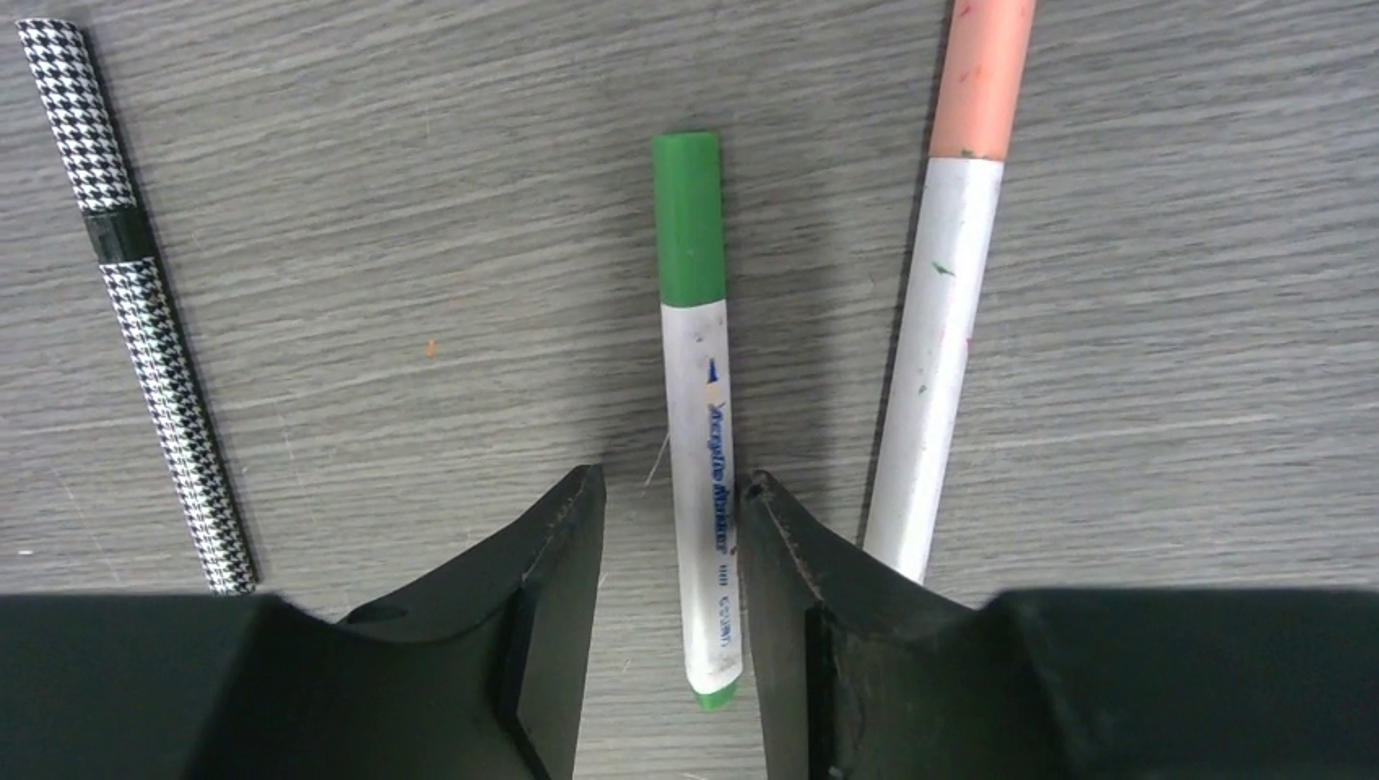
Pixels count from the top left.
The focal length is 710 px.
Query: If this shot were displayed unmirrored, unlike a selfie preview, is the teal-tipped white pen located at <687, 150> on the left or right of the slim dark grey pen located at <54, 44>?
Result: right
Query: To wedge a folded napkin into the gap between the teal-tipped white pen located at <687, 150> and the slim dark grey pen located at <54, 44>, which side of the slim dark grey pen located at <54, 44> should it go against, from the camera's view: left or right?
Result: right
